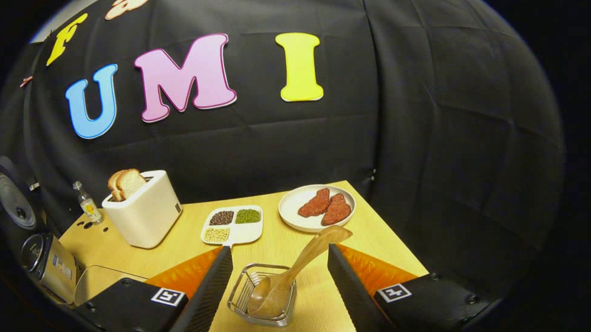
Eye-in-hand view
i need the depth for the point at (202, 136)
[mm] -> 606 mm.
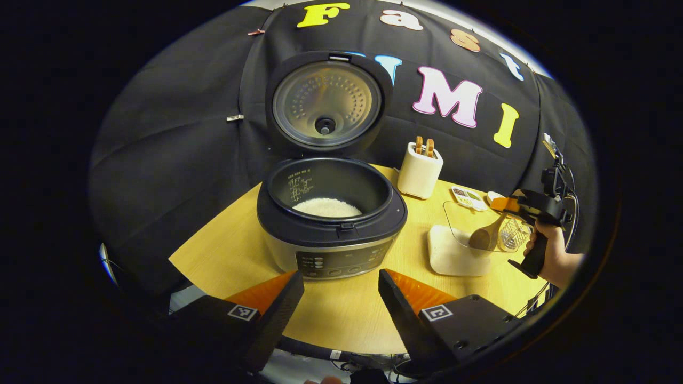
i need the depth for the rice cooker seen at (331, 234)
[mm] -> 190 mm.
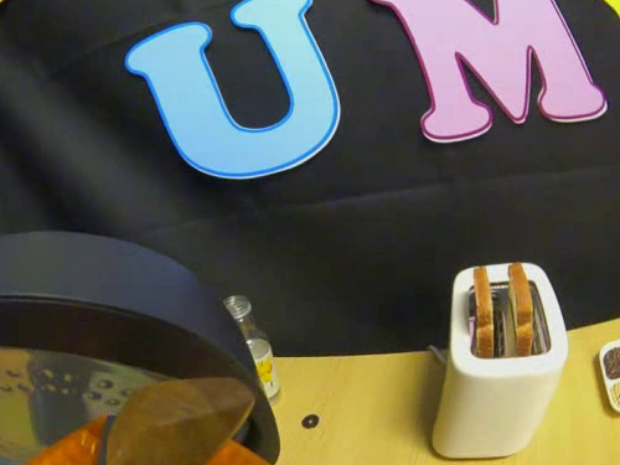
i need the depth for the point at (78, 211)
[mm] -> 711 mm.
